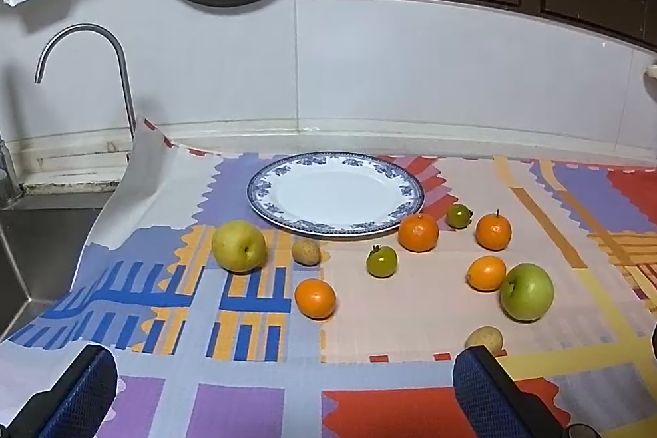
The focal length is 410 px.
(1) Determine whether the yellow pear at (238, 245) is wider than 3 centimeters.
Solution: Yes
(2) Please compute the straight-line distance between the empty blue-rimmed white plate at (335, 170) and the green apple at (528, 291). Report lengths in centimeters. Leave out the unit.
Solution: 32.9
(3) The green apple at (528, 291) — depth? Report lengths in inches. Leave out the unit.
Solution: 11.2
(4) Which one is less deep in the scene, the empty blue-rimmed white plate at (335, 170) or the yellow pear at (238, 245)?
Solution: yellow pear
